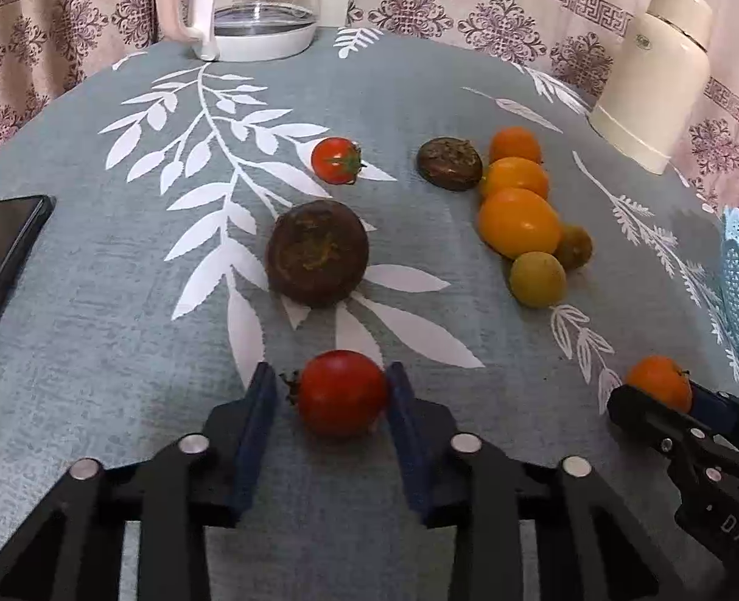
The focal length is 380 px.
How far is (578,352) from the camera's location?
0.521 ft

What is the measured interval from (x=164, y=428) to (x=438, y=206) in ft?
0.572

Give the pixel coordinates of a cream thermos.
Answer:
[653,76]

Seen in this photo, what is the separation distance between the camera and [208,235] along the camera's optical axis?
0.161 m

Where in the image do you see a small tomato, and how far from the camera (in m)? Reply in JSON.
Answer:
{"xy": [336, 161], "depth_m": 0.189}

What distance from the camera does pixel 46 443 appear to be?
0.284 ft

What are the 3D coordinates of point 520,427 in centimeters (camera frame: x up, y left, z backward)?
(-5.0, -6.0, -13.3)

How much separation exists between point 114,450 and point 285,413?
0.202 ft

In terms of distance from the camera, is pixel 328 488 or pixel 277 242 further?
pixel 277 242

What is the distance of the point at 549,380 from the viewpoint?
5.82 inches

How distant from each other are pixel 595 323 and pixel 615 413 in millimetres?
54

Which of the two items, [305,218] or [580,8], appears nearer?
[305,218]

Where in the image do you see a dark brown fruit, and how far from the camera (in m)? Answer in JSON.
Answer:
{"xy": [319, 253], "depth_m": 0.140}

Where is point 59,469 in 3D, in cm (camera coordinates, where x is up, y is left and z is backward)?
(-6.0, 10.1, -8.3)

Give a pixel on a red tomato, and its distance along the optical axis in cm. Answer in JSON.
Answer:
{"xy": [343, 393], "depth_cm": 10.7}

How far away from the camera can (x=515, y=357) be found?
15.2 cm

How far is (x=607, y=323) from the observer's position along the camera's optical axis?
0.573 ft

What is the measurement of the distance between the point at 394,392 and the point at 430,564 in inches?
2.36

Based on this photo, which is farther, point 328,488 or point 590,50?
point 590,50

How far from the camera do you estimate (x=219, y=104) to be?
23.7cm

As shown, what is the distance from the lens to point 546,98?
0.393 meters
